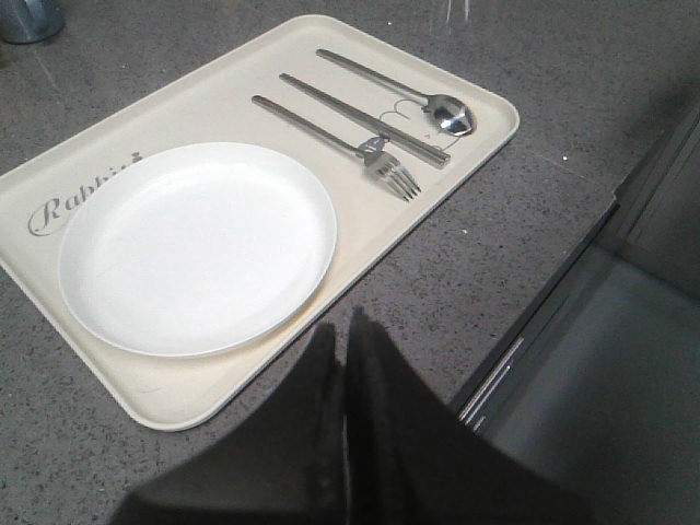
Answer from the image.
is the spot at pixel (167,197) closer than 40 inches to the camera yes
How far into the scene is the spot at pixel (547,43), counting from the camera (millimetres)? 536 millimetres
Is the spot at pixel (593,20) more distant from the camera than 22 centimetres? yes
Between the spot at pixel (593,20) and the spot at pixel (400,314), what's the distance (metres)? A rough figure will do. 0.41 metres
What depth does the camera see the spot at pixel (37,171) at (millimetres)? 426 millimetres
